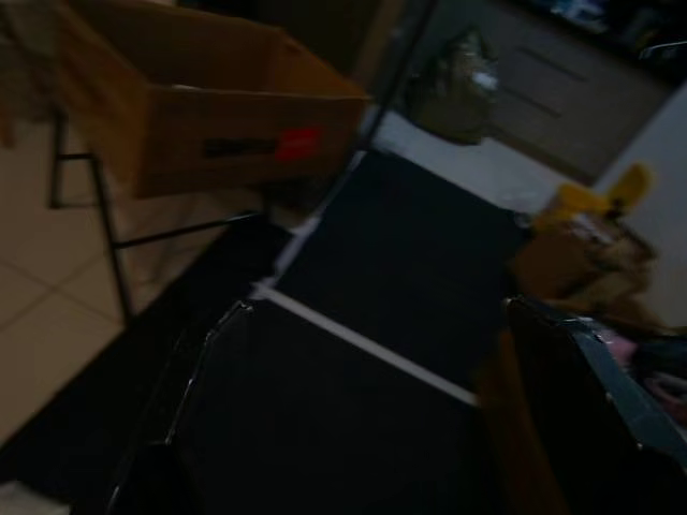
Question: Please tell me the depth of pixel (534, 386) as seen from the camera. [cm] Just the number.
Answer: 8.8

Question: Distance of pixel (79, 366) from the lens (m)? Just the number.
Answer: 0.780

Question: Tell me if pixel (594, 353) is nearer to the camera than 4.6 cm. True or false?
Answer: false

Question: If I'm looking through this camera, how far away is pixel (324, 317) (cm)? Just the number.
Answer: 106.8

